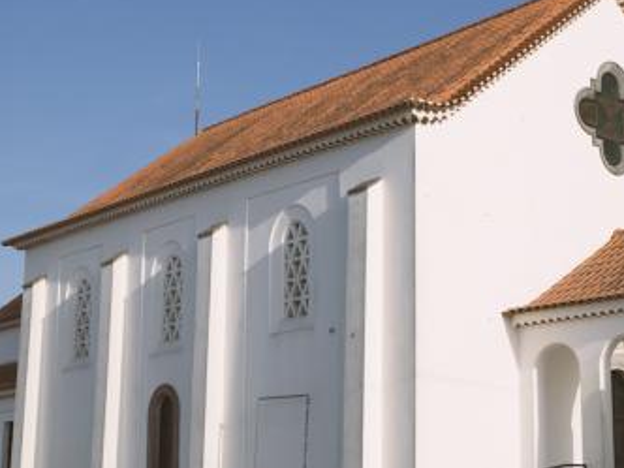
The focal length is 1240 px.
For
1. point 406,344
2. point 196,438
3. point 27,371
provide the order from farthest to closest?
point 27,371
point 196,438
point 406,344

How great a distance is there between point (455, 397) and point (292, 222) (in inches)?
192

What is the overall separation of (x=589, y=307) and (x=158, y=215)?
1072 centimetres

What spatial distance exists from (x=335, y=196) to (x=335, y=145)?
0.90m

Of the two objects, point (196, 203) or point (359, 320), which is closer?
point (359, 320)

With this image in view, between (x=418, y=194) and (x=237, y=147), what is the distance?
25.6 feet

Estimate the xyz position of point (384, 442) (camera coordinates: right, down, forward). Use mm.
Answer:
(1152, 3325, 19616)

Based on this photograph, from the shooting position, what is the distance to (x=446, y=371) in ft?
64.9

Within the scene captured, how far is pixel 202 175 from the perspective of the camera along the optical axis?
82.4 ft

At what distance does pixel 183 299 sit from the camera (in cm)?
2564

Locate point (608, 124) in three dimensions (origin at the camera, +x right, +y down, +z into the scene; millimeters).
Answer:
(5720, -2112, 23638)

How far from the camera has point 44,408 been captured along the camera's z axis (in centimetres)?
2972

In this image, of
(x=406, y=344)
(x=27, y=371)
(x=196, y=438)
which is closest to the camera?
(x=406, y=344)

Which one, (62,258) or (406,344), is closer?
(406,344)

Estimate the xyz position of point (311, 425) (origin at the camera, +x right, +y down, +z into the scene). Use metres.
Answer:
(-0.01, 3.29, 21.24)

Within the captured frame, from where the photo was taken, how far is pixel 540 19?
2297 cm

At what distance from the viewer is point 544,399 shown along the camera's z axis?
2089 cm

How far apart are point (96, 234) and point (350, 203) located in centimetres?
989

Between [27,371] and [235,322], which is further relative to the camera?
[27,371]

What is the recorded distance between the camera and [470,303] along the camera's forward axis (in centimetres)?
2045

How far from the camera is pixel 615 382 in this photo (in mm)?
22178

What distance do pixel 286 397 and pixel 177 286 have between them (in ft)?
16.6

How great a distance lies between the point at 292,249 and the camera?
74.2ft
